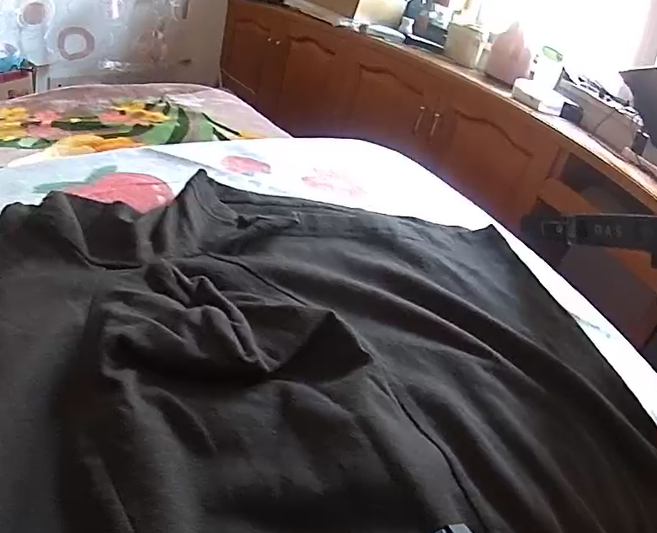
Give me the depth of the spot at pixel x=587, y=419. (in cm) Close to 23.3 centimetres.
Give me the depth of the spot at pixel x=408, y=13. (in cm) Close to 179.3 centimetres.
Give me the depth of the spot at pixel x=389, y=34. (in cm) Close to 167.6 centimetres.
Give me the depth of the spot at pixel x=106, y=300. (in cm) Close to 19.5 centimetres.
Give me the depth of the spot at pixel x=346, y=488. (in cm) Close to 15.6 centimetres.
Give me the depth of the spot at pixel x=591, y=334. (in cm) Close to 31.6 centimetres.
